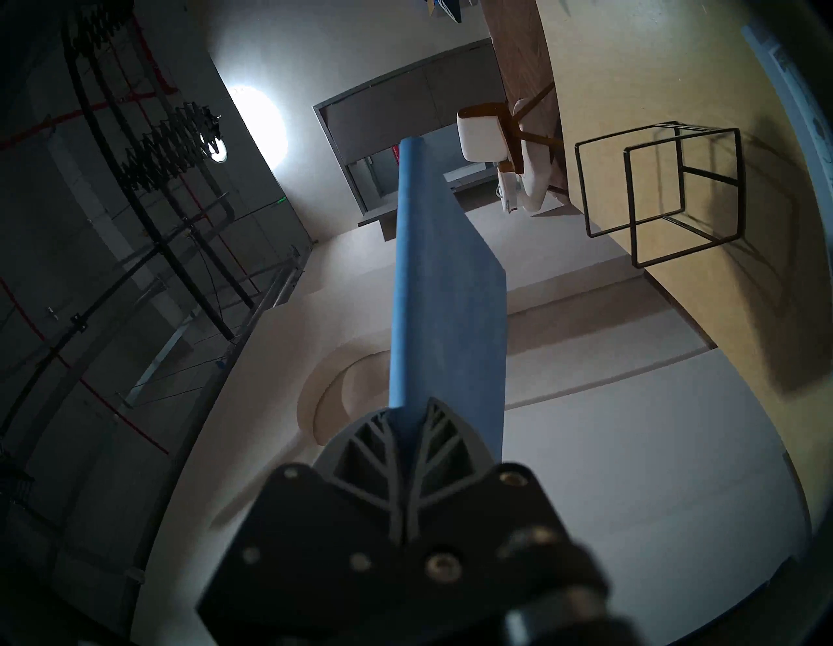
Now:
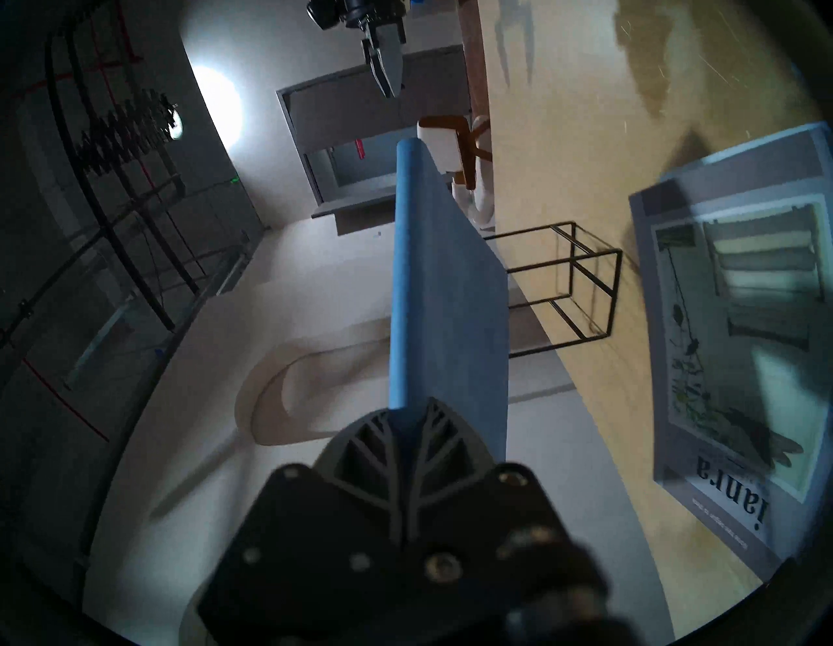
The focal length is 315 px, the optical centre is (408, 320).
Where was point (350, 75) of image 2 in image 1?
[383, 82]
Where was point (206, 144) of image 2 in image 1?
[250, 165]
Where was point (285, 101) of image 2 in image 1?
[322, 115]
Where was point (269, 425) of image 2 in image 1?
[330, 427]
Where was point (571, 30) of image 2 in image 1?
out of view
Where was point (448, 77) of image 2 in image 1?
[480, 72]
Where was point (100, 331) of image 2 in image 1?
[160, 350]
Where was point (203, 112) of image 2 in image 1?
[244, 134]
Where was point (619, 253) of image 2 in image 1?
[736, 132]
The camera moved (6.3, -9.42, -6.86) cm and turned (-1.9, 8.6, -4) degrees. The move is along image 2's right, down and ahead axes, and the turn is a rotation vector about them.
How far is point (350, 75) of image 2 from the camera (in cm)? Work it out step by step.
Match in image 1: (383, 82)
Lens distortion: too large to triangulate
Estimated depth ≈ 309.9 cm
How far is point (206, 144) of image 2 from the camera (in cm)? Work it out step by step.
Match in image 1: (250, 165)
Lens distortion: too large to triangulate
Estimated depth ≈ 413.2 cm
